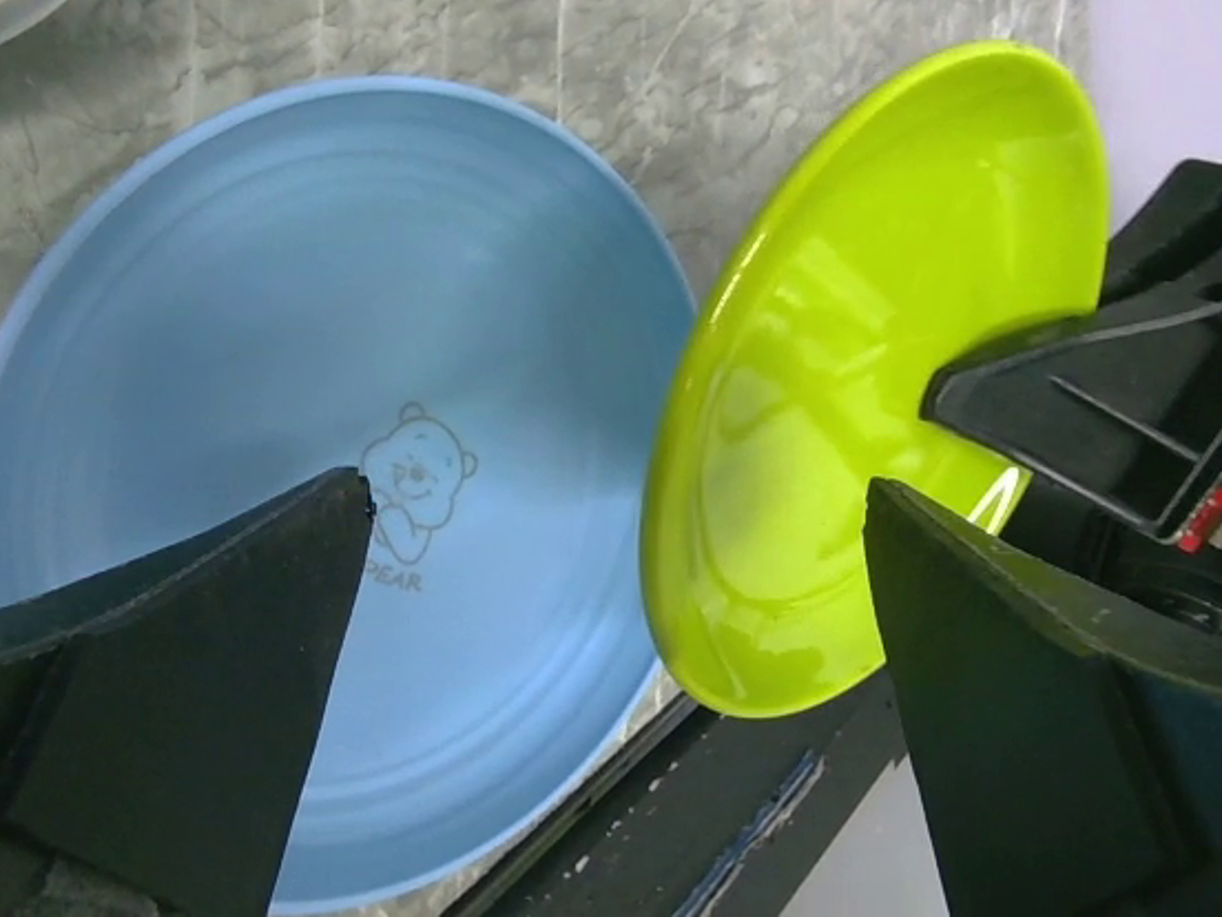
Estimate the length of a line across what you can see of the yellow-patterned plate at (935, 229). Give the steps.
Actual size ≈ 13.8 cm
Opposite edges: (741, 714), (1000, 42)
Size in the image = sqrt((1000 - 741)^2 + (714 - 42)^2) = 720 px
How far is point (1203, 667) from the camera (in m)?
0.071
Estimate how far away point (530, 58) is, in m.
0.252
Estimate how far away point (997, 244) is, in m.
0.203
